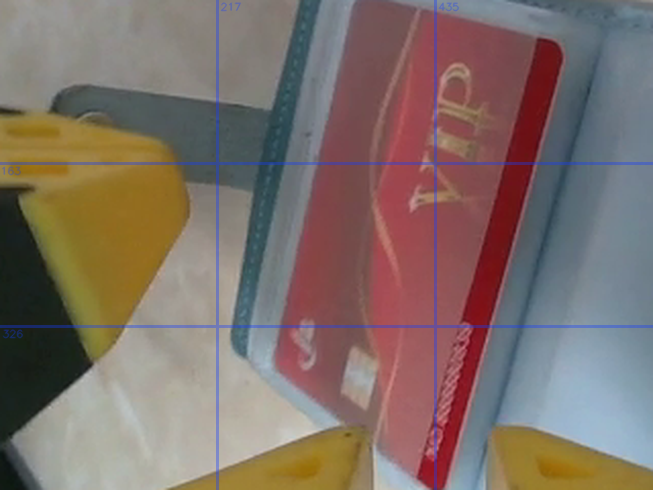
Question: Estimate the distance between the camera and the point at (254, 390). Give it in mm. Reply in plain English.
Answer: The camera is 216 mm from the point at (254, 390).

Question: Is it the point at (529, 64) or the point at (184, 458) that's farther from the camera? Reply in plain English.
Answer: The point at (184, 458) is further.

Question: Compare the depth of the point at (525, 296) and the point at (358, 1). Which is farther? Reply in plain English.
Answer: That's the point at (358, 1).

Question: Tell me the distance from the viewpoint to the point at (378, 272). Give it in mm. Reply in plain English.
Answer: Approximately 161 mm.

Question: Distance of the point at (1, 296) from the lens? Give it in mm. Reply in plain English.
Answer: About 143 mm.

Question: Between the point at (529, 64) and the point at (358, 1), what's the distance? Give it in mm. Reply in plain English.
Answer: Roughly 47 mm.

